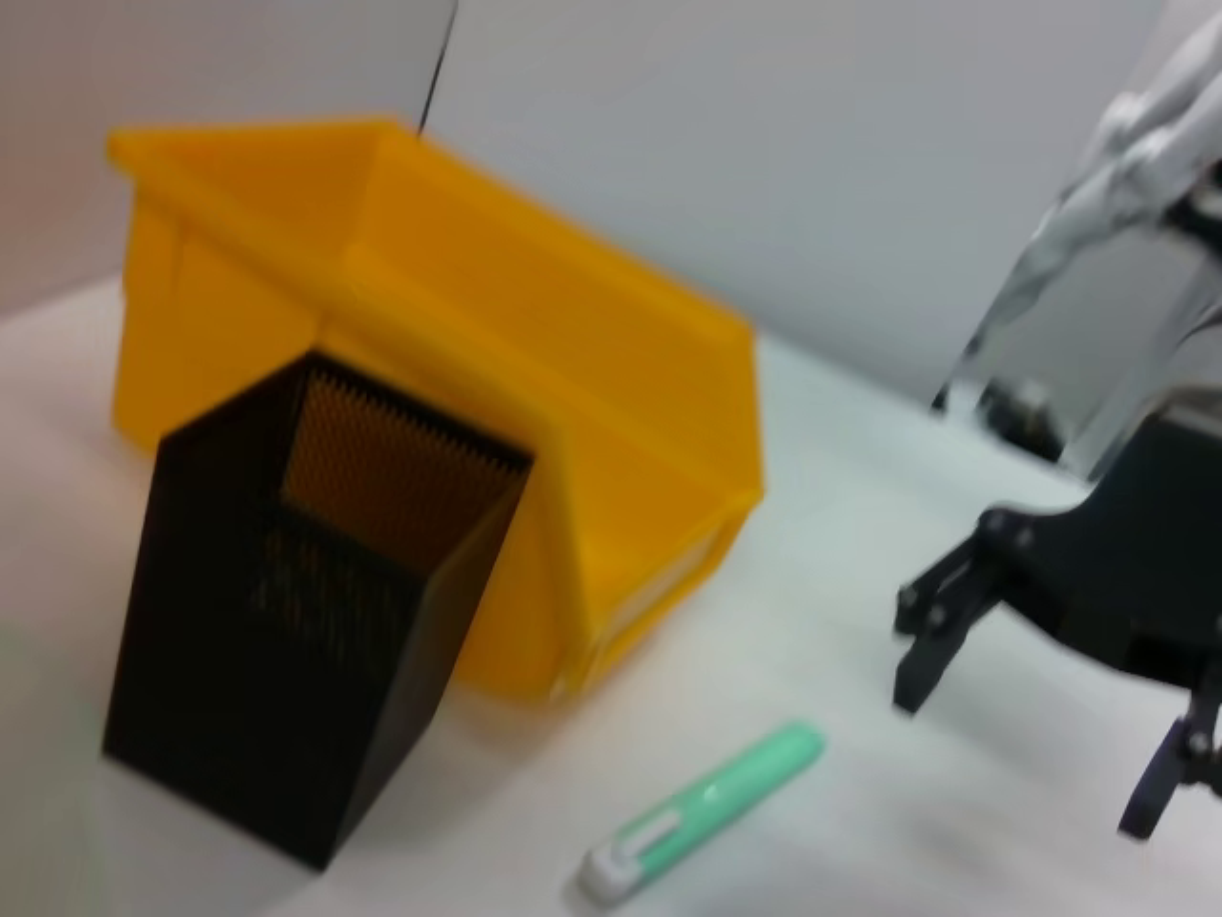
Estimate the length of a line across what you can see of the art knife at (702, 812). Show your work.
Actual size ≈ 1.7 cm
Edges: (683, 787), (717, 833)
Apparent size = √((717 - 683)² + (833 - 787)²) = 57 px
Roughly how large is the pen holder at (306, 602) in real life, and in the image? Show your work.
Actual size ≈ 12.4 cm
Edges: (191, 802), (387, 386)
Apparent size = √((387 - 191)² + (802 - 386)²) = 460 px
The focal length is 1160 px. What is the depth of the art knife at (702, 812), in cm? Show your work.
Depth = focal length × actual size / apparent size = 1160 × 1.7 / 57 = 34.6 cm
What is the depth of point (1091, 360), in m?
2.451
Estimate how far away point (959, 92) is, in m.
0.710
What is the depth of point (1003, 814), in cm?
43.9
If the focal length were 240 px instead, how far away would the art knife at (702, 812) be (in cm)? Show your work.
Depth = focal length × actual size / apparent size = 240 × 1.7 / 57 = 7.2 cm
